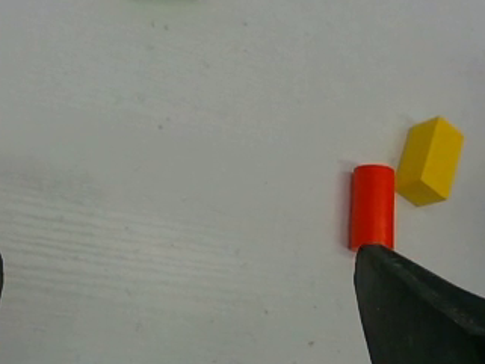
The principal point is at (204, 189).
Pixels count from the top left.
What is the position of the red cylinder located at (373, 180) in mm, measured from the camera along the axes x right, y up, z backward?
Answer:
(98, 5, -339)
